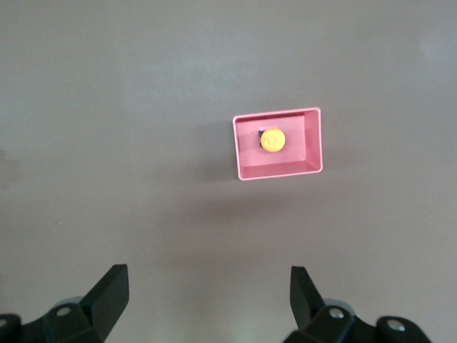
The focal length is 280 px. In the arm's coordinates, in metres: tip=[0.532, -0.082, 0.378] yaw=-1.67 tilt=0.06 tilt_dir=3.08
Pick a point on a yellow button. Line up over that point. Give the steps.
Yellow button: pixel (272, 138)
Spot straight below the gripper: (222, 168)
Gap right in the picture ≈ 0.082 m
Gap up in the picture ≈ 0.060 m
Picture right, in the arm's axes = (cos(yaw), sin(yaw)) = (cos(-1.67), sin(-1.67)) = (-0.099, -0.995)
Picture up, in the arm's axes = (-sin(yaw), cos(yaw)) = (0.995, -0.099)
Move = gap right * picture right + gap up * picture up = 0.082 * (-0.099, -0.995) + 0.060 * (0.995, -0.099) = (0.052, -0.088) m
Target = tip + move = (0.532, -0.082) + (0.052, -0.088) = (0.584, -0.170) m
Length of the move = sqrt(0.052^2 + (-0.088)^2) = 0.102 m
Already lined up (within 0.02 m)? 0.102 >= 0.02, so no
